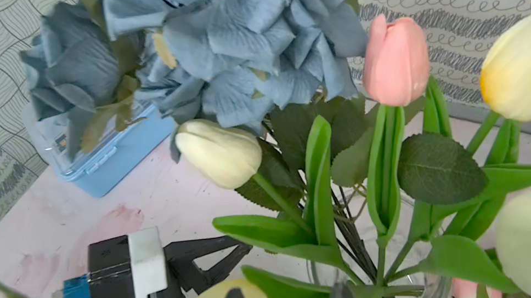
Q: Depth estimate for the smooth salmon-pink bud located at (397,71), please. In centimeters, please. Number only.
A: 18
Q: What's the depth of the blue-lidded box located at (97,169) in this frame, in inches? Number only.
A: 22
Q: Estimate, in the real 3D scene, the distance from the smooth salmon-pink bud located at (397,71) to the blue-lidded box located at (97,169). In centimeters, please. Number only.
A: 51
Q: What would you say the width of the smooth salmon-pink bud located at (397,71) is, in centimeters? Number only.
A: 3
